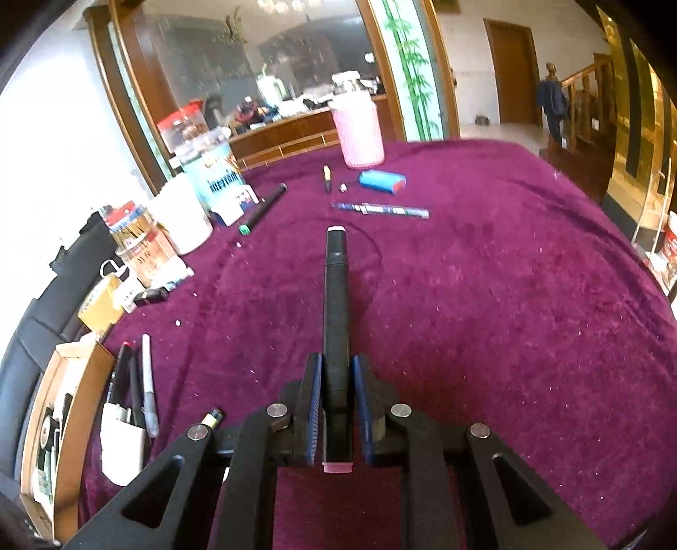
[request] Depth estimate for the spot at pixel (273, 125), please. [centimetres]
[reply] 93.9 cm.
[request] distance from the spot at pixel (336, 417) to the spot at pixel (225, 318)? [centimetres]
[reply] 18.2 cm.
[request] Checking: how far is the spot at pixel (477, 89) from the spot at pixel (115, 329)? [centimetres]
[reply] 478.2 cm.
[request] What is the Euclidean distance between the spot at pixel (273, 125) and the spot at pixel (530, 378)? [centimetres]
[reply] 119.0 cm.
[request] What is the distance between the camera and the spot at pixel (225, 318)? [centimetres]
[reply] 24.4 cm.
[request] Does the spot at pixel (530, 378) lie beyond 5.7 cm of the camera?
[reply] Yep.
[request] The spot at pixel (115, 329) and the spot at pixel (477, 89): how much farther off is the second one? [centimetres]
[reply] 238.0 cm.
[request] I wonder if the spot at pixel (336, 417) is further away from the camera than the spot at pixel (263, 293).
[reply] Nope.
